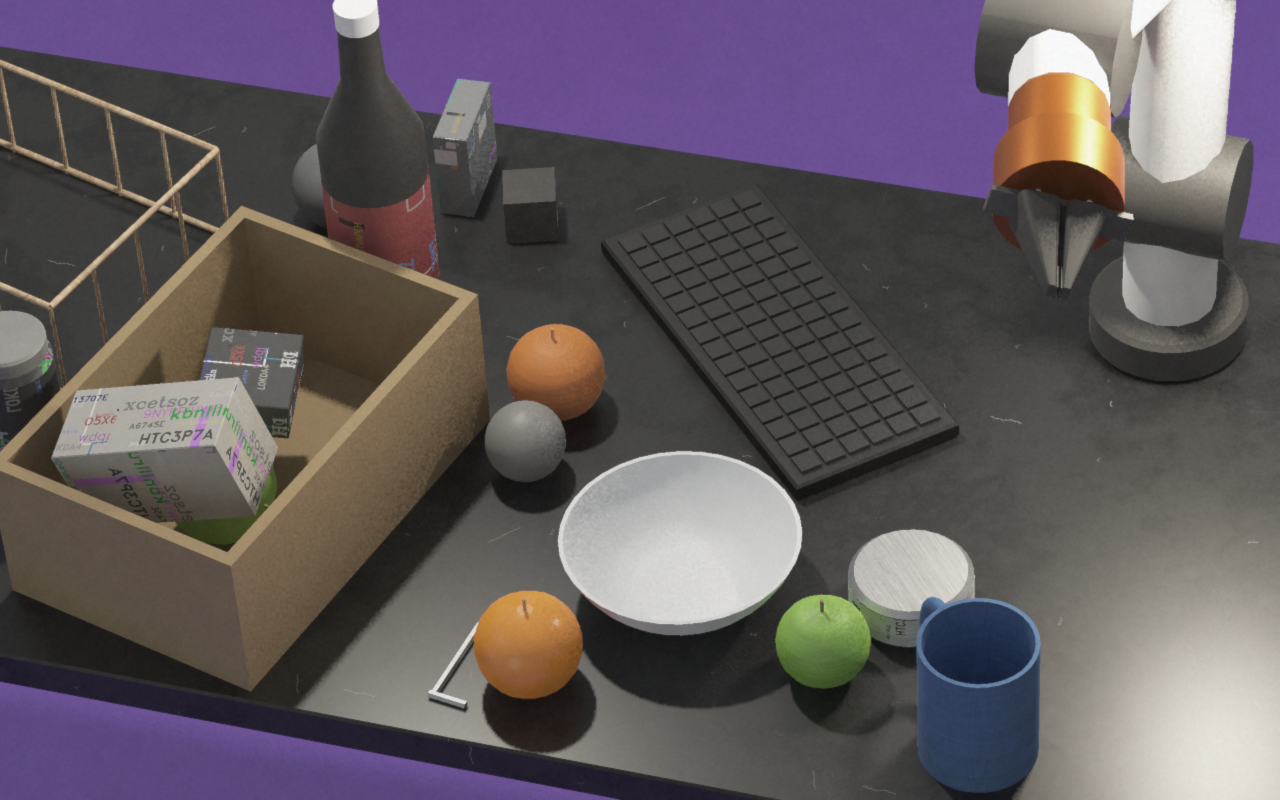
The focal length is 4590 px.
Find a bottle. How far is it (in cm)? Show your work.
Pixel: (374, 153)
Endpoints: (317, 147), (424, 135)
Size in pixels = √((424 − 317)² + (147 − 135)²) = 108 px
Real size ≈ 7.4 cm
Distance from the camera = focal length × real size ÷ size in pixels = 4590 × 7.4 ÷ 108 = 314.5 cm
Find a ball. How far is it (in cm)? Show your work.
Pixel: (525, 441)
Endpoints: (485, 441), (565, 441)
Size in pixels = 565 − 485 = 80 px
Real size ≈ 5.6 cm
Distance from the camera = focal length × real size ÷ size in pixels = 4590 × 5.6 ÷ 80 = 321.3 cm
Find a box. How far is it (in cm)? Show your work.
Pixel: (259, 370)
Endpoints: (202, 368), (298, 388)
Size in pixels = √((298 − 202)² + (388 − 368)²) = 98 px
Real size ≈ 6.9 cm
Distance from the camera = focal length × real size ÷ size in pixels = 4590 × 6.9 ÷ 98 = 323.2 cm
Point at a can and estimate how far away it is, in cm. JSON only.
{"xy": [906, 581], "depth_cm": 307.8}
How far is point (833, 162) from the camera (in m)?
4.811
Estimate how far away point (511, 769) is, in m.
3.044
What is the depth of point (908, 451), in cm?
321.1
